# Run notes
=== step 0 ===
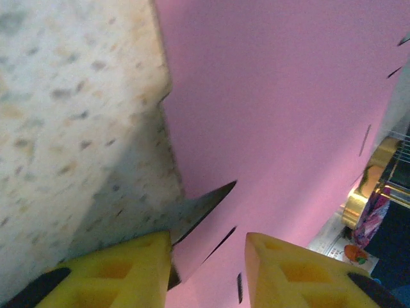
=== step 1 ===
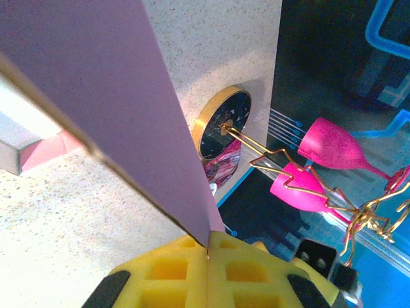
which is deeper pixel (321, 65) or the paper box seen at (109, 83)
My answer is pixel (321, 65).
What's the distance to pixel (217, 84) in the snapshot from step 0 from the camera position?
The camera is 81 millimetres from pixel (217, 84) in the snapshot from step 0.
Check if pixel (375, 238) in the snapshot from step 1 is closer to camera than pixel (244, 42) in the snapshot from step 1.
No
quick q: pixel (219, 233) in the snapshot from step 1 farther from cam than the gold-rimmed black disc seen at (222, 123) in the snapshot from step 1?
No
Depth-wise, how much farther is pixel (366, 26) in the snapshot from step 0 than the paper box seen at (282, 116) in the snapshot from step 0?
I'd say 29 millimetres.
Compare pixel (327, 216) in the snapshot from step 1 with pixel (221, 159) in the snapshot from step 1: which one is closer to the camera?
Pixel (221, 159) in the snapshot from step 1 is in front.
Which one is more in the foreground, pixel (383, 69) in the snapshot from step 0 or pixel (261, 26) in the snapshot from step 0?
The nearer one is pixel (261, 26) in the snapshot from step 0.
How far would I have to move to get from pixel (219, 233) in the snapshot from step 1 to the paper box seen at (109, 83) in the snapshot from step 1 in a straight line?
Roughly 62 millimetres.
